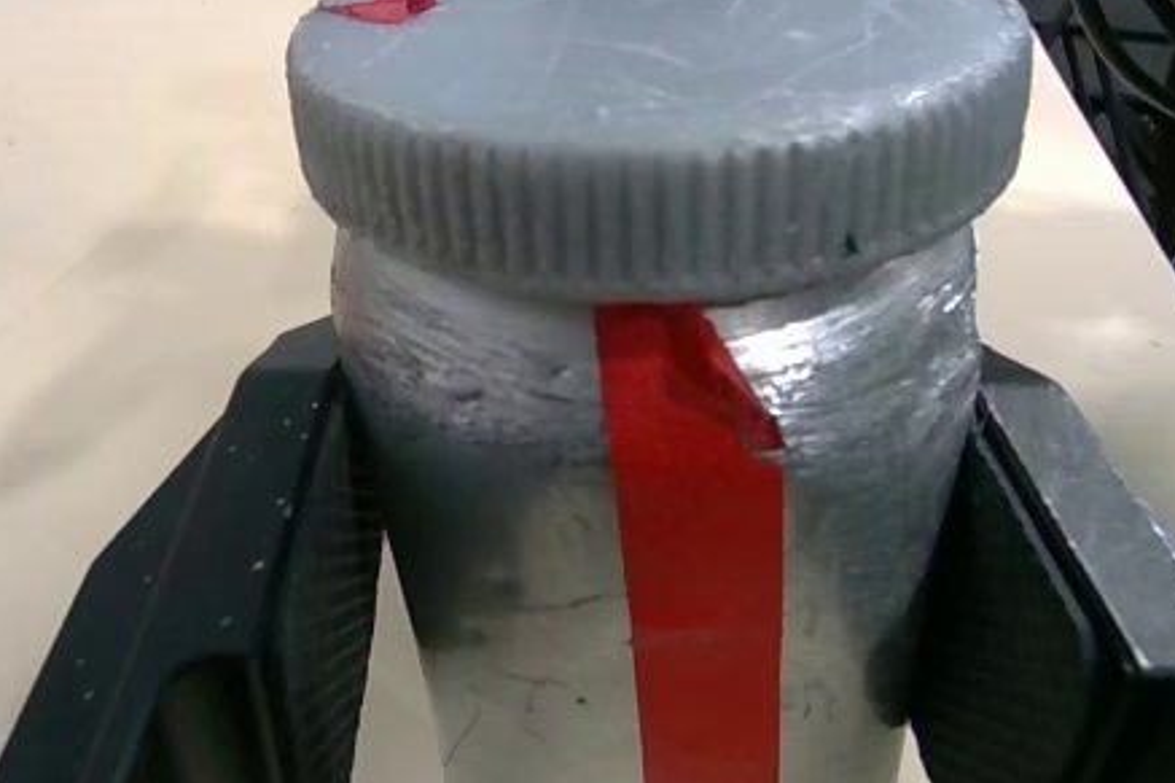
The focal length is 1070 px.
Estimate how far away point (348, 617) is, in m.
0.075
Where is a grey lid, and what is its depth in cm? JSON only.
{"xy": [703, 111], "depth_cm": 5.9}
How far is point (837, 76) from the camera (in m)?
0.062
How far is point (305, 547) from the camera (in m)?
0.066
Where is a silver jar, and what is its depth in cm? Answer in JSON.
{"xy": [756, 125], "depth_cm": 5.7}
